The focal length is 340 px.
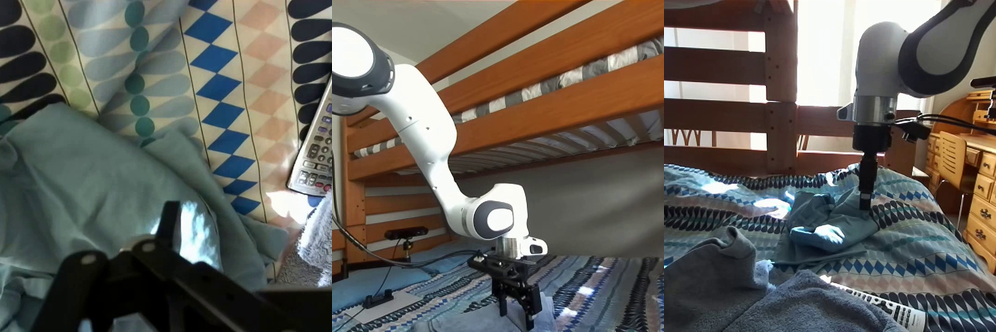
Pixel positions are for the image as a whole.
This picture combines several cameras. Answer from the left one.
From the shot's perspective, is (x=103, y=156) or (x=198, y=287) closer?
(x=198, y=287)

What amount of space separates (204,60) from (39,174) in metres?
0.166

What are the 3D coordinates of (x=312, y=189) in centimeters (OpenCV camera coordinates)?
(14.7, 2.4, 32.4)

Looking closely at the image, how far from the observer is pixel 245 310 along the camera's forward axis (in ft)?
0.251

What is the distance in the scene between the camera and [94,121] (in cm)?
29.1

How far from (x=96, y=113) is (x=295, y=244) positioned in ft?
0.783

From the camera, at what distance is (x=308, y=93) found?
30.0 cm

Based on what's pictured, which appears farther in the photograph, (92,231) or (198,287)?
(92,231)

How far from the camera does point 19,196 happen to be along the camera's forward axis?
0.915ft

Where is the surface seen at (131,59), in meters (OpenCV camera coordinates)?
(-0.026, -0.083, 0.270)

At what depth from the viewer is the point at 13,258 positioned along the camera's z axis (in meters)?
0.272

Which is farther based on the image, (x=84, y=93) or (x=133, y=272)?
(x=84, y=93)

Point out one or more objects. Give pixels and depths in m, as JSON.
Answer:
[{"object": "pillow case", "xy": [73, 184], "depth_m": 0.286}]

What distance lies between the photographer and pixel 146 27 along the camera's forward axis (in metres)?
0.260

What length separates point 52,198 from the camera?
283mm

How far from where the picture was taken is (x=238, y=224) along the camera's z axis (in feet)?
1.046

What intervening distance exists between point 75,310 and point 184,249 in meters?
0.208

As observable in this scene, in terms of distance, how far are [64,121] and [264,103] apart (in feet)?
0.568
